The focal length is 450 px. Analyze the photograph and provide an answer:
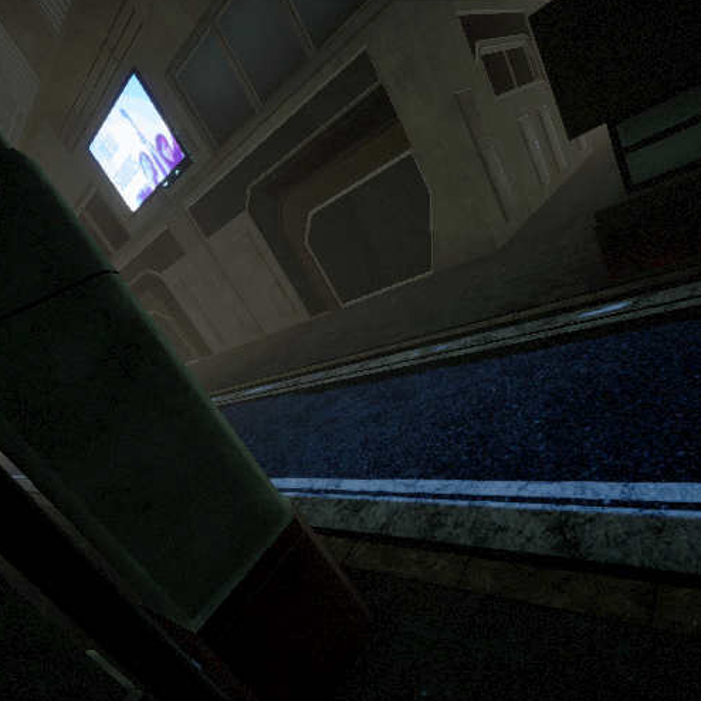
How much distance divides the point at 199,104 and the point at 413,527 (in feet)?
52.5

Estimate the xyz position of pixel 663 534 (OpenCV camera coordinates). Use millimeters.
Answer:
(1964, 1155, 2621)

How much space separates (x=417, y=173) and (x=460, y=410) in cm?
871

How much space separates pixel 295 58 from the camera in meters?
12.8

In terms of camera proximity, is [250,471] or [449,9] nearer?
[250,471]

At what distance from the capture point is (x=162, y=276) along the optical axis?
22154mm

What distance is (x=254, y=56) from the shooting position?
13.5m

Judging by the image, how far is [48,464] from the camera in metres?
2.18

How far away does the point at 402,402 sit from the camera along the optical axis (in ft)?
21.3

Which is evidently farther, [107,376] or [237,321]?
[237,321]

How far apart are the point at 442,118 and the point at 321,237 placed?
5598 mm

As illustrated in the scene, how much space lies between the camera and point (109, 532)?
7.46ft

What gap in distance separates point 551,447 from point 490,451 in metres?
0.62

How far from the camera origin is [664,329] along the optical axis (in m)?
4.61

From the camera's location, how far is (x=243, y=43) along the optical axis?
13556mm

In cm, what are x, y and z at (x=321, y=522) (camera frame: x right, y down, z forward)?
(-31, 188, 487)

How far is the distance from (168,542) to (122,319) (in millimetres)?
1196

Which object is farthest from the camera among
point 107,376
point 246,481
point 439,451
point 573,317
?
point 573,317

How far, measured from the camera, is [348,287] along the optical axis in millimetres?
15777

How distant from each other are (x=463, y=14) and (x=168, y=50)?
8880 mm

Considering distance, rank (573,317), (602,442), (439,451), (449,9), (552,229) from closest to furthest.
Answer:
1. (602,442)
2. (439,451)
3. (573,317)
4. (552,229)
5. (449,9)

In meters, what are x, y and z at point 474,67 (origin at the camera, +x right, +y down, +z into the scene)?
(3.44, -7.72, 12.67)
